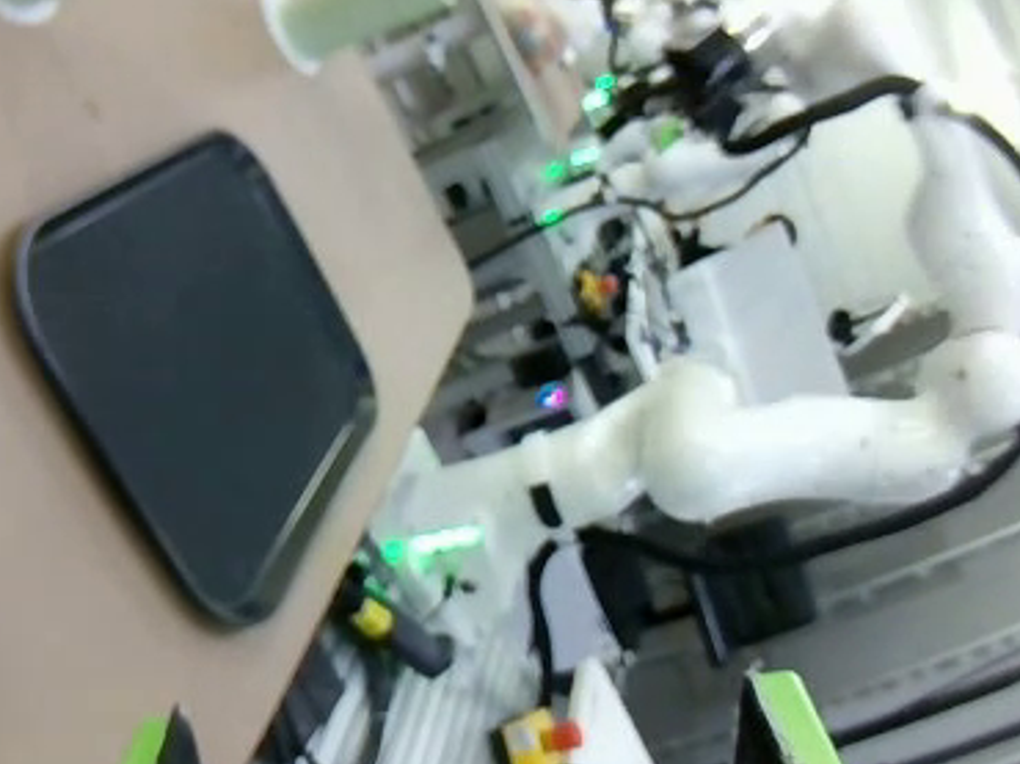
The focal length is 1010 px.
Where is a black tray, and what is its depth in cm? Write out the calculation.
Position in the image: (186, 329)
Opposite edges: (110, 189), (305, 547)
Size in pixels = sqrt((305 - 110)^2 + (547 - 189)^2) = 408 px
Physical size: about 25.9 cm
Distance = focal length * physical size / size in pixels = 1010 * 25.9 / 408 = 64.1 cm
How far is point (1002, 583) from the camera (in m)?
3.28
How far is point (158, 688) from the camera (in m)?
0.49
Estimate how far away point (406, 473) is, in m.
1.17
